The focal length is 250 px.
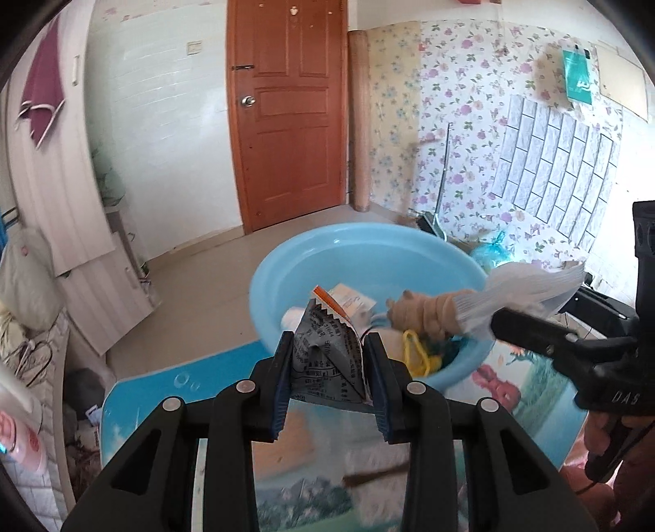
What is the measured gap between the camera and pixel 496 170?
1.021 m

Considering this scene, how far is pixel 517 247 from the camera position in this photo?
107.4 centimetres

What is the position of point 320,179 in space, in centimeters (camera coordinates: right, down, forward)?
(-5.9, -69.7, 176.6)

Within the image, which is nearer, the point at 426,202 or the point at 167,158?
the point at 167,158

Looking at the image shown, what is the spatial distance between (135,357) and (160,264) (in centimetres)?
67.2

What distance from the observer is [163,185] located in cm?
111.6

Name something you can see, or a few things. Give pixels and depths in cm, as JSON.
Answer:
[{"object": "blue basin", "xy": [328, 250], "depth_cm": 32.3}, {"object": "crumpled grey snack packet", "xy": [328, 368], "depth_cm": 9.4}, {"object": "yellow clip", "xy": [416, 352], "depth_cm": 19.6}]

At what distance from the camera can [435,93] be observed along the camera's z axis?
3.525 feet

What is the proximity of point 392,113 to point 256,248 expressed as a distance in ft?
4.110

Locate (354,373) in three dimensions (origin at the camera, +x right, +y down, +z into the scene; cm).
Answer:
(1.0, 3.9, 9.3)

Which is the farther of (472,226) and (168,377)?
(472,226)

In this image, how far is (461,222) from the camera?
132.9cm

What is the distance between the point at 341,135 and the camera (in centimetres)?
165.7

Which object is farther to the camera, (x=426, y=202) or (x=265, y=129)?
(x=426, y=202)

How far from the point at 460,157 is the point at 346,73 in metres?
1.008

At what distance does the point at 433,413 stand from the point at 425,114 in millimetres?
1608

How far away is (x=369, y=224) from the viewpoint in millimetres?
338

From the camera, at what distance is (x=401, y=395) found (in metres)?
0.074
